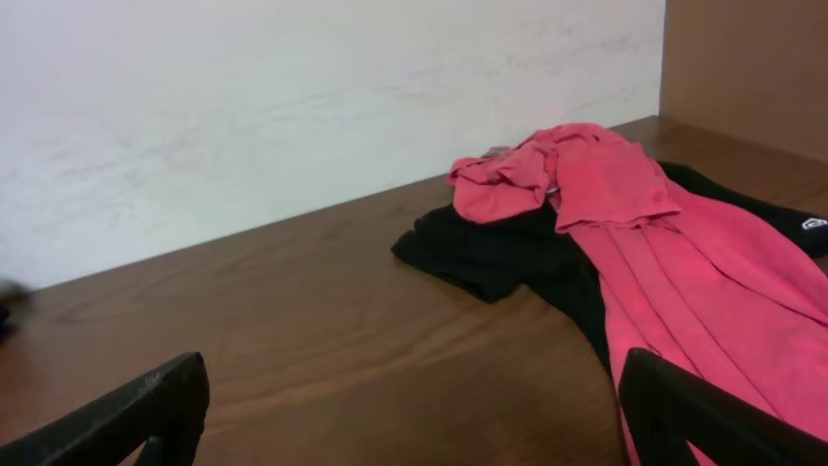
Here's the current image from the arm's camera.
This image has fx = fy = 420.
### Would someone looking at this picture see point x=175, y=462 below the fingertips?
Yes.

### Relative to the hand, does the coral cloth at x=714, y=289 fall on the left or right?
Should be right.

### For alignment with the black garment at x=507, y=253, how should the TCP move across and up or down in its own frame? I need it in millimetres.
To line the gripper up with the black garment at x=507, y=253 in its own frame, it should move 91mm to the right and 114mm down.

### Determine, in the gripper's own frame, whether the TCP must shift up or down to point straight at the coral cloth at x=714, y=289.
In the end effector's frame, pointing straight at the coral cloth at x=714, y=289 requires the gripper to move down.

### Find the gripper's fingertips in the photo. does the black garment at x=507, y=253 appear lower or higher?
In the photo, the black garment at x=507, y=253 appears higher than the gripper's fingertips.

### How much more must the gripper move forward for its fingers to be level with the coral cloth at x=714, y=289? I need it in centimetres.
The coral cloth at x=714, y=289: 18.7cm.

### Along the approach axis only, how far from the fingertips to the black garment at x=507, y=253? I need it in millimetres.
About 285mm, forward only.

